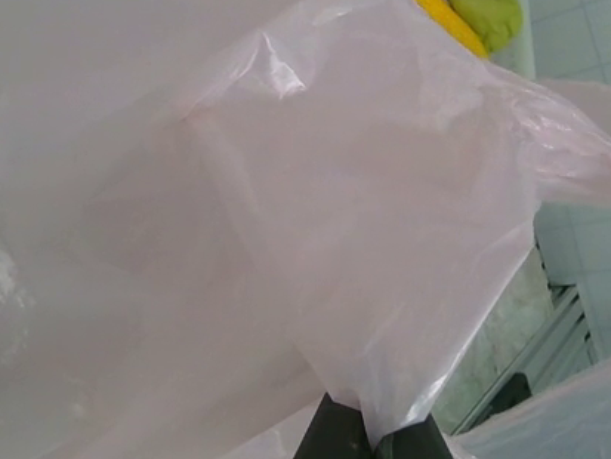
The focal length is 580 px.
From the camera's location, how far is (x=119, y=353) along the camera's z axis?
302 millimetres

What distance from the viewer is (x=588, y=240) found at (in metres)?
0.763

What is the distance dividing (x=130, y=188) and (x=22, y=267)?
6.2 cm

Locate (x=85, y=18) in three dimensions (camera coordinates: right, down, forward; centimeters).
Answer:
(-11.8, -11.3, 31.4)

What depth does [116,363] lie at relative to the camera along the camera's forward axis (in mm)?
300

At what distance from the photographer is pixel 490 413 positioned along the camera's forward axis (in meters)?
0.598

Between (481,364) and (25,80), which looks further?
(481,364)

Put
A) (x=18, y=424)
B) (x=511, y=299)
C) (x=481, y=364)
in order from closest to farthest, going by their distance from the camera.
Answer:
(x=18, y=424)
(x=481, y=364)
(x=511, y=299)

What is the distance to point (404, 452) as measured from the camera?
6.4 cm

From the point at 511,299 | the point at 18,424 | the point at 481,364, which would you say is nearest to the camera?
the point at 18,424

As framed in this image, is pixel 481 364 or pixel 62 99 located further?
pixel 481 364

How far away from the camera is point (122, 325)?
0.305 meters

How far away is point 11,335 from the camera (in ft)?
0.951

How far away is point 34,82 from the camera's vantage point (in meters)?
0.301

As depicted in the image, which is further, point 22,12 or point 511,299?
point 511,299

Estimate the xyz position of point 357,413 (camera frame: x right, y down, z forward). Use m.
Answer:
(0.007, 0.023, 0.074)

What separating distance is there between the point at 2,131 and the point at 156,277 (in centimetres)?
10.3

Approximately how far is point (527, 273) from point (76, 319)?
1.832 ft

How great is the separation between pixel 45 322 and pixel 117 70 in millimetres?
131

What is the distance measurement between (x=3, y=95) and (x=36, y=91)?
0.048 feet

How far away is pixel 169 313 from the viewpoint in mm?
304

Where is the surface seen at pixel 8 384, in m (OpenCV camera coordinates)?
(-0.136, 0.071, 0.287)
